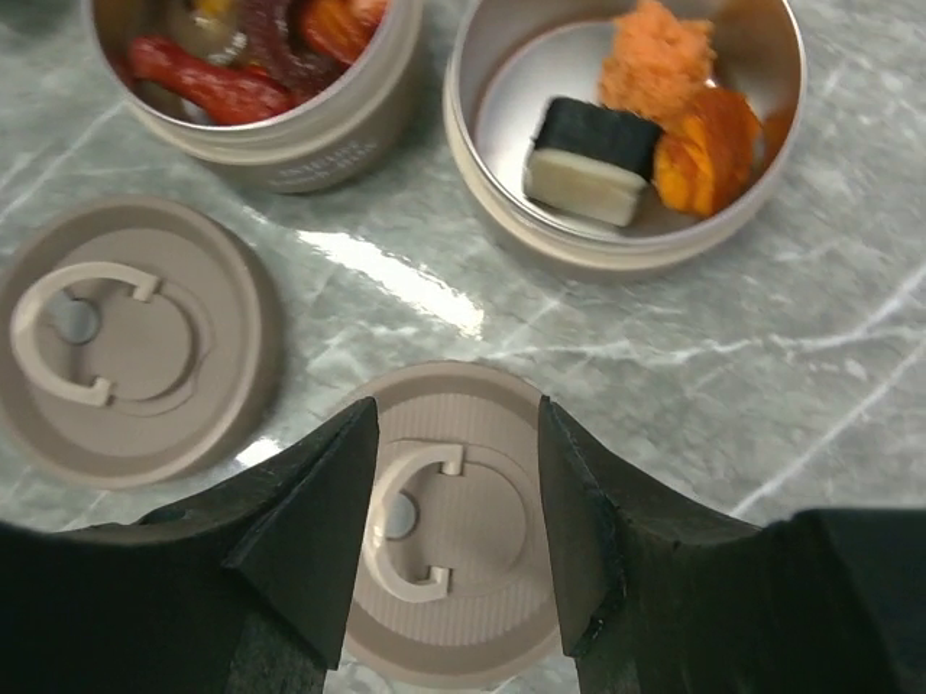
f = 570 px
Operator: In this photo, which edge of the lid at <142, 317> faces toward the food at <589, 162>: right or left?
Robot: Right
Operator: If air were blown at the lid at <142, 317> from the photo's middle outward, which way would the lid at <142, 317> be pushed, left or right?
Robot: Left
Operator: If the photo were read like a map with north at the top, which of the lid at <142, 317> or the food at <589, 162> would be further north?
Robot: The food
